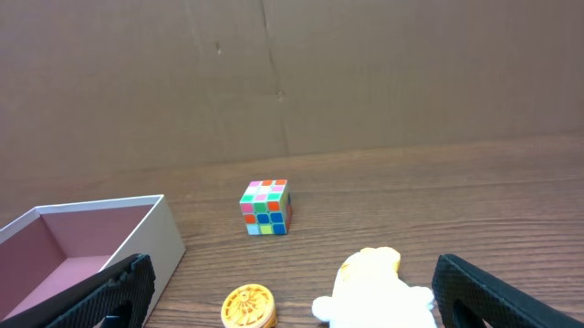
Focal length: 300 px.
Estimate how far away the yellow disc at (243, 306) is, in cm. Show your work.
Real size ≈ 5.1 cm
Edges: (223, 306), (275, 306)
Apparent size = 275 - 223 = 52 px
Distance from the camera = focal length * real size / apparent size = 300 * 5.1 / 52 = 29.4 cm
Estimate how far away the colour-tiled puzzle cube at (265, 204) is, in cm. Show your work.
Real size ≈ 7.4 cm
Edges: (264, 180), (267, 233)
Apparent size = sqrt((267 - 264)^2 + (233 - 180)^2) = 53 px
Distance from the camera = focal length * real size / apparent size = 300 * 7.4 / 53 = 41.9 cm
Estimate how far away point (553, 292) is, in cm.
27.0
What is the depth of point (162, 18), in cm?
54.1
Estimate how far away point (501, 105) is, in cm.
53.4
